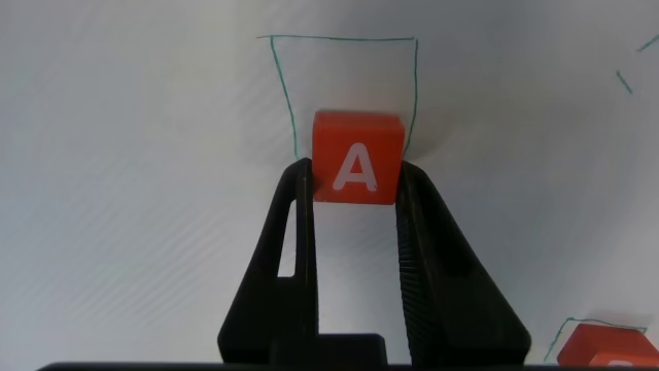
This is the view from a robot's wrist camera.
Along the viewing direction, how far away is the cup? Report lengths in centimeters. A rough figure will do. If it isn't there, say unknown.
unknown
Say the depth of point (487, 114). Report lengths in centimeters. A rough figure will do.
roughly 12cm
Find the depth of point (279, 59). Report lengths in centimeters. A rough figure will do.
roughly 11cm
